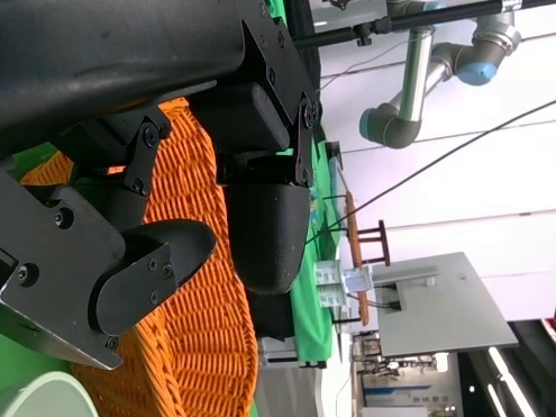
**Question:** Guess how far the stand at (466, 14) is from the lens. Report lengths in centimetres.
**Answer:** About 75.6 centimetres

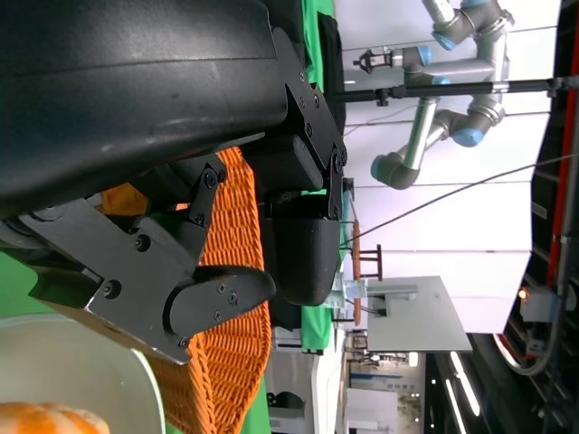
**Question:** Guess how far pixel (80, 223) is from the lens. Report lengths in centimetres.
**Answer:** About 7.7 centimetres

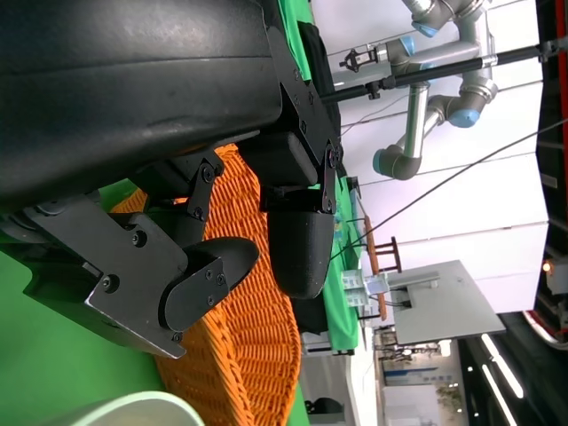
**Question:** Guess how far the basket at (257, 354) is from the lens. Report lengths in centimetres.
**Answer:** About 44.4 centimetres

